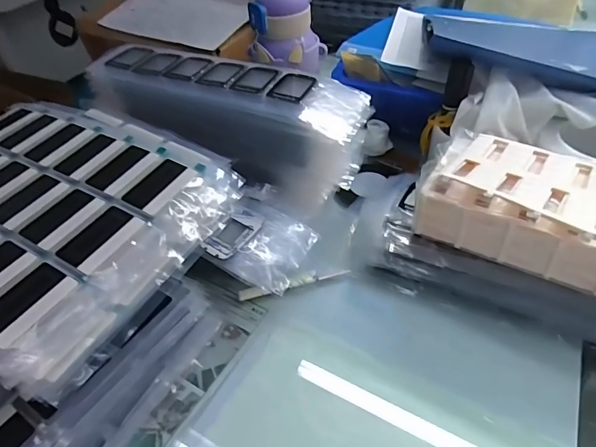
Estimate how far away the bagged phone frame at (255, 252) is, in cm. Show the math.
Endpoints: (206, 239), (288, 287)
True span ~ 8.7 cm
Apparent span = sqrt((288 - 206)**2 + (287 - 239)**2) = 95 px
Focal length ~ 430 px
Distance = focal length * true span / apparent span = 430 * 8.7 / 95 = 39.4 cm
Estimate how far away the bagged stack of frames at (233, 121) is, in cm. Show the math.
Endpoints: (96, 59), (358, 171)
True span ~ 31.2 cm
Apparent span = sqrt((358 - 96)**2 + (171 - 59)**2) = 285 px
Distance = focal length * true span / apparent span = 430 * 31.2 / 285 = 47.1 cm
